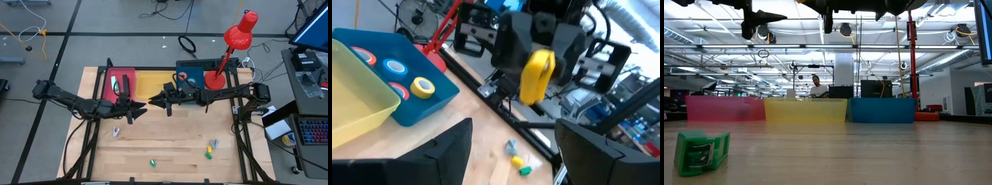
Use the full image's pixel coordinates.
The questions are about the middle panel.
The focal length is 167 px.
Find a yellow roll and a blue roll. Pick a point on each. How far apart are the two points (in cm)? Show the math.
Yellow roll: at (423, 88), depth ≈ 45.2 cm
Blue roll: at (395, 66), depth ≈ 43.9 cm
Offset in the image plane ≈ 8.9 cm
Depth offset = 45.2 − 43.9 = 1.3 cm
Total distance = √(offset in the image plane² + depth offset²) = √(8.9² + 1.3²) = 9.0 cm
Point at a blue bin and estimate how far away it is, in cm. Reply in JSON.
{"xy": [442, 95], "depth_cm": 50.7}
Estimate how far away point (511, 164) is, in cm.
51.3
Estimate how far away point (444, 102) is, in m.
0.44
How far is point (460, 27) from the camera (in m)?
0.19
